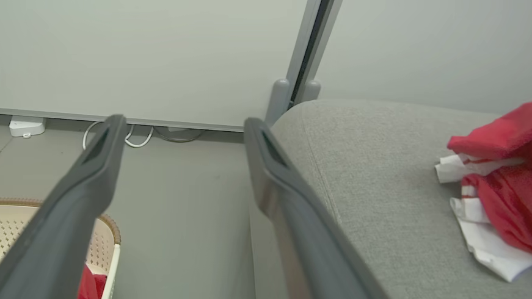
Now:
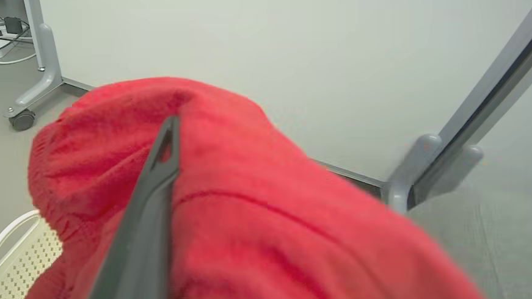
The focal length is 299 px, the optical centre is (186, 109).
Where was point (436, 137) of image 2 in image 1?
[285, 81]
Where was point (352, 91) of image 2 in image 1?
[216, 57]
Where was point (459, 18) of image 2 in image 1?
out of view
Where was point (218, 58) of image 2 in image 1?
[101, 52]
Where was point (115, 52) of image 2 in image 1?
[0, 66]
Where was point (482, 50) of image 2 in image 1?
[295, 6]
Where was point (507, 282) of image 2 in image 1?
[317, 148]
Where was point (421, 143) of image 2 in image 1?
[276, 88]
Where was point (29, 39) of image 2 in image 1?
out of view
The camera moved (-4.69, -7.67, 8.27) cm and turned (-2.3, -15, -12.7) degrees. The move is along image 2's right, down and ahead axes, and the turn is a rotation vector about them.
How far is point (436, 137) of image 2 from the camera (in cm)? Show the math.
In image 1: (285, 81)
Lens distortion: too large to triangulate
Depth by eye ≈ 57.4 cm
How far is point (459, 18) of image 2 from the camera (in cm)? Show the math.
In image 1: out of view, so can't triangulate
Depth by eye ≈ 45.7 cm
